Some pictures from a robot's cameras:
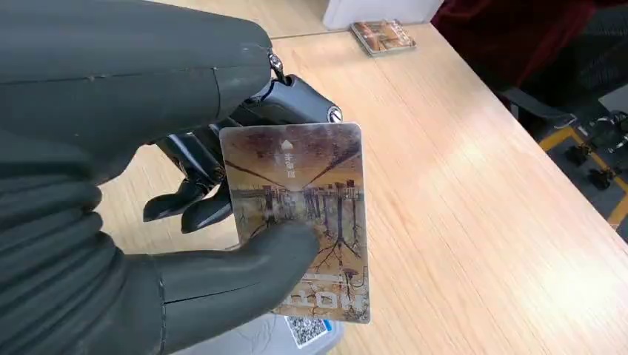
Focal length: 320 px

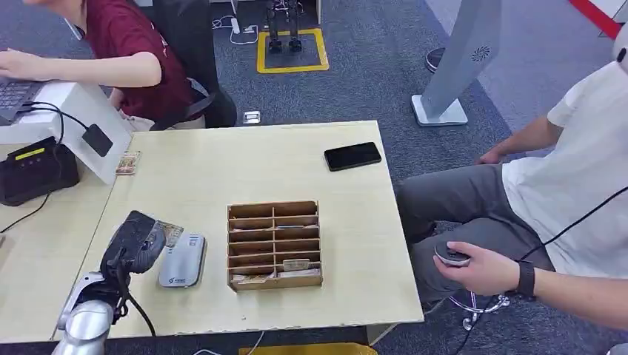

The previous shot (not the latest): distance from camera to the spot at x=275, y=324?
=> ~19.4 cm
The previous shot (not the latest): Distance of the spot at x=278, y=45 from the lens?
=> ~34.3 cm
